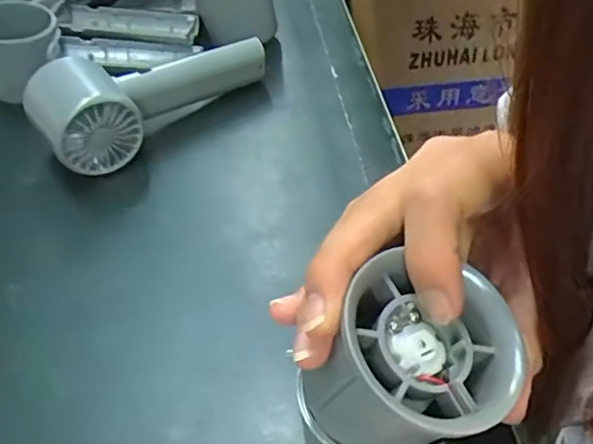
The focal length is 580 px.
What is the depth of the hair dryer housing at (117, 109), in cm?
38.1
